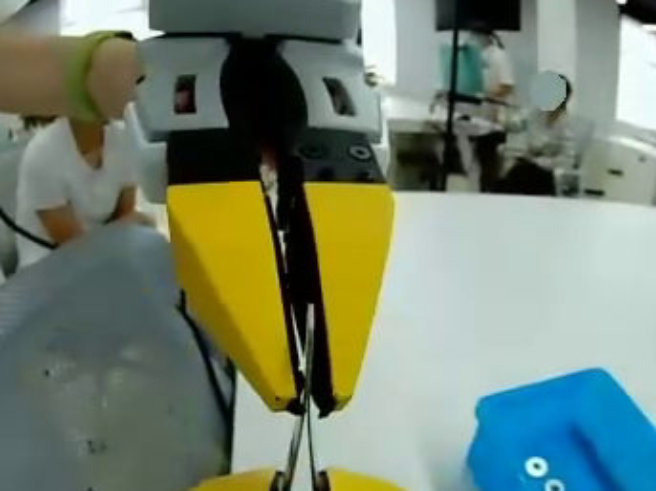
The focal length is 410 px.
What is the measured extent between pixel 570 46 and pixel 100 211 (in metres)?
4.149

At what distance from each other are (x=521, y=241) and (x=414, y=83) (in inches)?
162.55

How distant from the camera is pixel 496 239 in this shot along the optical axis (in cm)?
57.3

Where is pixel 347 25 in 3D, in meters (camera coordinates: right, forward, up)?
(0.008, 0.132, 0.080)

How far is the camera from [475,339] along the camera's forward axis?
1.172 feet

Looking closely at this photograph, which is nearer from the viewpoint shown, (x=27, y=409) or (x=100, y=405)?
(x=27, y=409)

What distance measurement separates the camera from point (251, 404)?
28.1 centimetres

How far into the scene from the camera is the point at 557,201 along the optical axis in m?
0.788

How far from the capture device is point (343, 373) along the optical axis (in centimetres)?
6.7

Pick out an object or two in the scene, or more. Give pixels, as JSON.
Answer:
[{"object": "tweezers", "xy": [295, 444]}]

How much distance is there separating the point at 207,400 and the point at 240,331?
0.229 meters

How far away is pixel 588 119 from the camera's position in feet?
6.886

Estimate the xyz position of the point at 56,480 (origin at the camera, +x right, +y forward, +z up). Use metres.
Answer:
(-0.134, 0.142, -0.116)

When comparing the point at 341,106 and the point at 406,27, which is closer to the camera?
the point at 341,106

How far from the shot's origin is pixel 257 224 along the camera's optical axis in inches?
3.06

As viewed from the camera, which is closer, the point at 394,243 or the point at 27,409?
the point at 27,409

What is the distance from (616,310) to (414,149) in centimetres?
251.7

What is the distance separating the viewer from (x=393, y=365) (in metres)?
0.325
